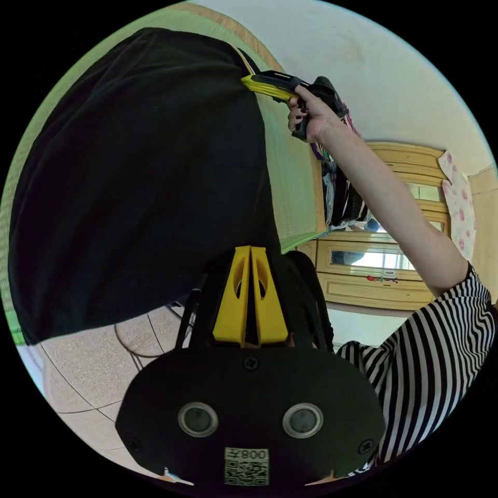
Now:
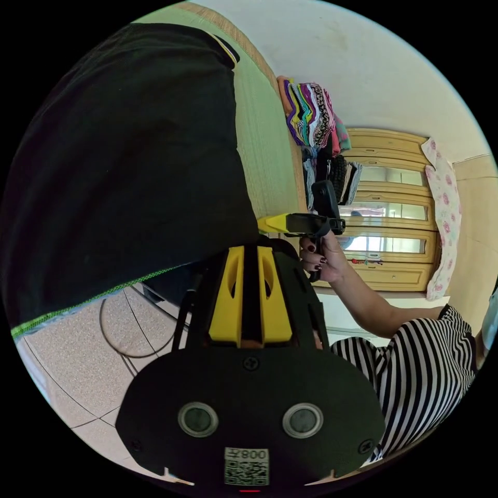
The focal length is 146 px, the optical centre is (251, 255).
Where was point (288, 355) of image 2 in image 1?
on the gripper
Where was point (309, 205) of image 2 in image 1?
[327, 220]
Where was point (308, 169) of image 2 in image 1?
[327, 184]
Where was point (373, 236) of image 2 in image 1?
[389, 253]
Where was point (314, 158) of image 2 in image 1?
[334, 172]
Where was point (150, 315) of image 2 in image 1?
[163, 318]
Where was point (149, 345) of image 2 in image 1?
[159, 346]
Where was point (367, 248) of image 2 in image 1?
[383, 265]
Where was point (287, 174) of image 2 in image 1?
[307, 190]
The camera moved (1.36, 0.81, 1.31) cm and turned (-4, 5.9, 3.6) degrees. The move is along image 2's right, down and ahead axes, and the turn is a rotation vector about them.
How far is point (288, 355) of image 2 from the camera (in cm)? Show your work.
Match in image 1: it moves with the camera, so can't triangulate
Estimated depth ≈ 4.9 cm
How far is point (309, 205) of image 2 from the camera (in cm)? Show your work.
Match in image 1: (327, 220)
Lens distortion: too large to triangulate
Estimated depth ≈ 100.9 cm
